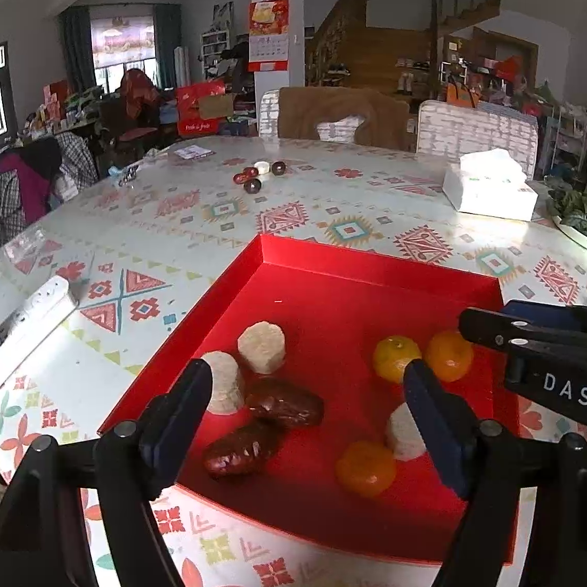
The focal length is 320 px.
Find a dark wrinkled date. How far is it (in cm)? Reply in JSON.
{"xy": [276, 400], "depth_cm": 17.6}
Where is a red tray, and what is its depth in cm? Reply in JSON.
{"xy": [334, 301], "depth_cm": 28.0}
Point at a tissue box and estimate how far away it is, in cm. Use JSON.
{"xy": [475, 194], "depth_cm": 40.9}
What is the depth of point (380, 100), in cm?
83.9
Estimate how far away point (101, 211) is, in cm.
46.8
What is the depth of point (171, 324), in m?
0.262
